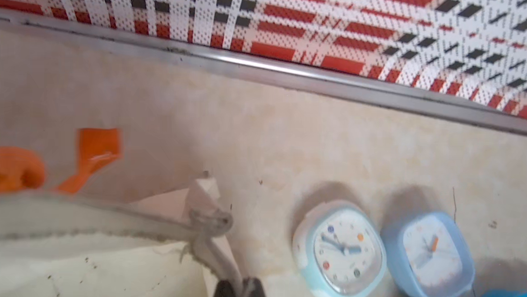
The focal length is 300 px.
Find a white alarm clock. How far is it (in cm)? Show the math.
Location: (338, 249)
Opposite edges: (302, 273), (377, 233)
Size in the image = √((377 - 302)² + (273 - 233)²) = 85 px
Physical size ≈ 10.0 cm
Distance from the camera = focal length · physical size / size in the image = 300 · 10.0 / 85 = 35.3 cm
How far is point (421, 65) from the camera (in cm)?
48.1
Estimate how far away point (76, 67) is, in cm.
39.0
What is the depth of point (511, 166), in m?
0.465
